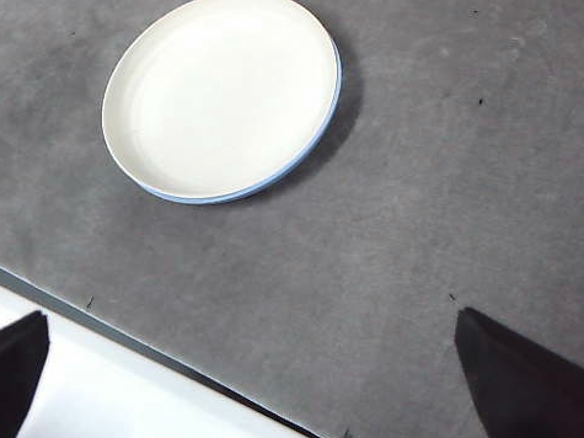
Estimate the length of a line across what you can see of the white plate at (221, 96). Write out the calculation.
Physical size ≈ 19.8 cm
Edge pixels: (136, 181), (307, 11)
Size in pixels = sqrt((307 - 136)^2 + (181 - 11)^2) = 241 px
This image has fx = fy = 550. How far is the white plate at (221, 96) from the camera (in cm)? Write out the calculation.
Depth = focal length * physical size / size in pixels = 550 * 19.8 / 241 = 45.2 cm
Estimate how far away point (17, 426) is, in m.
0.111
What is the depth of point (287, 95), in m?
0.454
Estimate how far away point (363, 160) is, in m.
0.411
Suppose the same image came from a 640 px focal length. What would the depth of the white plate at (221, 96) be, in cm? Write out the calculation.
Depth = focal length * physical size / size in pixels = 640 * 19.8 / 241 = 52.6 cm
